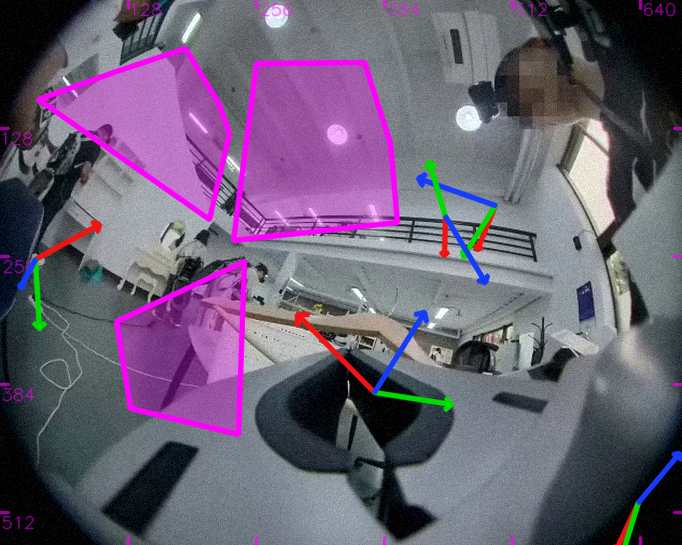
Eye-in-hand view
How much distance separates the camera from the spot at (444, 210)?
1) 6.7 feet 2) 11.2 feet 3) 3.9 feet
2) 11.2 feet
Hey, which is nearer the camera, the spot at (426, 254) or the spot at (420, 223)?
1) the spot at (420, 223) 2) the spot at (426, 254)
2) the spot at (426, 254)
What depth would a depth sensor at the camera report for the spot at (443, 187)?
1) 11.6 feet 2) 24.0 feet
1) 11.6 feet
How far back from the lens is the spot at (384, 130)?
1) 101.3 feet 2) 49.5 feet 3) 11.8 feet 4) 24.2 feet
3) 11.8 feet
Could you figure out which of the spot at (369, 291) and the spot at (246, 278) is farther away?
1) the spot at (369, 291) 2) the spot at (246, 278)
1) the spot at (369, 291)
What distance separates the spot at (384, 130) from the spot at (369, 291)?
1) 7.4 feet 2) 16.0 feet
2) 16.0 feet
